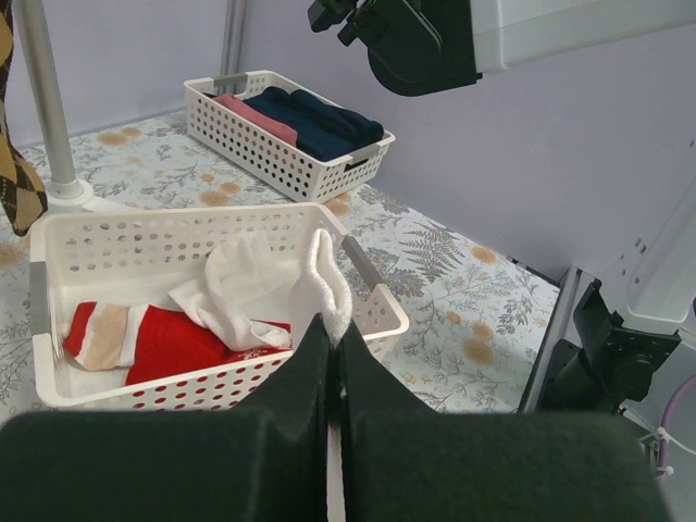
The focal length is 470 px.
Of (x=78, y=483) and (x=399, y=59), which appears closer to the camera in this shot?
(x=78, y=483)

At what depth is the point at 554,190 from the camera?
2.438 feet

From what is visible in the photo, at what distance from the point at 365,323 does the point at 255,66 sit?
648mm

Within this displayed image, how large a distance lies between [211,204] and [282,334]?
0.266 m

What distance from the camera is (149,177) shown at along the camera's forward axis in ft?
2.140

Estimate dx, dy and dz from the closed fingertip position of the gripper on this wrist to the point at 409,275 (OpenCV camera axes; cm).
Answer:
(8.7, 0.0, 48.9)

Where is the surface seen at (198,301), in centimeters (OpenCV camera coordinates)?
(-15.0, 4.1, 46.5)

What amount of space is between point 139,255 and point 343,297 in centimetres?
40.7

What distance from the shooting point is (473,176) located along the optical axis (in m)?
0.797

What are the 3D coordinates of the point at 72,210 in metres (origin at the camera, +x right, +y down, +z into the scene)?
(-0.317, -0.058, 0.531)

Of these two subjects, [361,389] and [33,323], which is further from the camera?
[33,323]

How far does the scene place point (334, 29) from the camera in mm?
804

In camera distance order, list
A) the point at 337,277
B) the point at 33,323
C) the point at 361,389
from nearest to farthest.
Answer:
the point at 361,389 → the point at 337,277 → the point at 33,323

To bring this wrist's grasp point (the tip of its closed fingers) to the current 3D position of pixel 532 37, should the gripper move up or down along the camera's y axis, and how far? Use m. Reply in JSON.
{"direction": "up", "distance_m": 0.156}

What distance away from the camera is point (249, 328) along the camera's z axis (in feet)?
1.439

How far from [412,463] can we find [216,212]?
1.601 ft

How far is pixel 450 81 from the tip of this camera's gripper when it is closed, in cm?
21.1

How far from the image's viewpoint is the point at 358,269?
0.499 metres

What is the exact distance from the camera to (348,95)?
0.845m

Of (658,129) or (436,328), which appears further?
(658,129)

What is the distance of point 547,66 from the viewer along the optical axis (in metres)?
0.676

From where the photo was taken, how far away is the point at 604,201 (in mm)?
716

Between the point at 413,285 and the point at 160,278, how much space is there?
31.4 cm

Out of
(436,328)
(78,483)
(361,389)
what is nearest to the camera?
(78,483)

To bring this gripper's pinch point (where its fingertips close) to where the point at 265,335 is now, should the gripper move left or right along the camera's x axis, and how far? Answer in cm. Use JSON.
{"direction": "left", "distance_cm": 7.4}

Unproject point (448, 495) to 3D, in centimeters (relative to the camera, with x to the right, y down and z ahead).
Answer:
(0.7, 1.6, 3.1)

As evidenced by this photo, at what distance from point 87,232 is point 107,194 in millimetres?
182
